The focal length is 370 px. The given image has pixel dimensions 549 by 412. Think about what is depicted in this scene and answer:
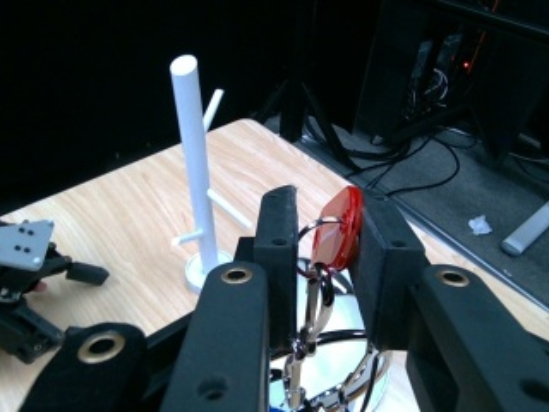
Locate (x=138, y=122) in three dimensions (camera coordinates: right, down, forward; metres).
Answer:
(-0.517, -0.317, 1.444)

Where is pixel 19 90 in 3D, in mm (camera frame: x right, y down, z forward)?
(-756, -345, 1140)

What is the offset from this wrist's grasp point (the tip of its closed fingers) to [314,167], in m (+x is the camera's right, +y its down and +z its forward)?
(0.053, -0.070, 0.500)

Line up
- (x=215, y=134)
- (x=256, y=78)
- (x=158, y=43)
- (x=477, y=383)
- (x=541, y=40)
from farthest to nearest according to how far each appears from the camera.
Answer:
1. (x=256, y=78)
2. (x=158, y=43)
3. (x=541, y=40)
4. (x=215, y=134)
5. (x=477, y=383)

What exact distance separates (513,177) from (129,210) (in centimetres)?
171.8

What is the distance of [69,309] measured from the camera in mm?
421

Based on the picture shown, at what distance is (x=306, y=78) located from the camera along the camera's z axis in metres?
1.538

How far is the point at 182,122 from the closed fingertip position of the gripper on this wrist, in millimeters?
225

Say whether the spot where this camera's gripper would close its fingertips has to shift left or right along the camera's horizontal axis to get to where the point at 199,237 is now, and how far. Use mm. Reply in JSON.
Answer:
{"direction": "left", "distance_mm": 90}

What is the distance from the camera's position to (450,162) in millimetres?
1726

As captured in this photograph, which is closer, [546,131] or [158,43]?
[158,43]

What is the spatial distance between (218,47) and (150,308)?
4.218ft

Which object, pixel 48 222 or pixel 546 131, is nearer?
pixel 48 222

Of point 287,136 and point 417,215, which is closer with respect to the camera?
point 417,215

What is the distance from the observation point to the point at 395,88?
152.8cm

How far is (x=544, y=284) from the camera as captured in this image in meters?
1.236

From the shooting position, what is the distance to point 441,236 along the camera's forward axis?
4.597ft

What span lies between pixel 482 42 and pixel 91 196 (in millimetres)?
1892

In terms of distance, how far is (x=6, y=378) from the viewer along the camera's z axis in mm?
368

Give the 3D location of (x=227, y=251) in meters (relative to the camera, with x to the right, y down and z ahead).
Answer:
(-0.058, 0.057, 0.470)

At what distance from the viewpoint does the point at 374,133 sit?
1.715 m

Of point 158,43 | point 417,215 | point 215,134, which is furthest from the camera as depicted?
point 417,215

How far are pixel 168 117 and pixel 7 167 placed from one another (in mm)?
567

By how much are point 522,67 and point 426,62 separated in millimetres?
400

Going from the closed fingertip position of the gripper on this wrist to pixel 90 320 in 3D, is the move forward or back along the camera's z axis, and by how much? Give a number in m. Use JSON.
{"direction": "forward", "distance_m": 0.301}

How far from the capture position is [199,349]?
0.055 m

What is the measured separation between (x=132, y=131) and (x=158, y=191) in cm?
99.5
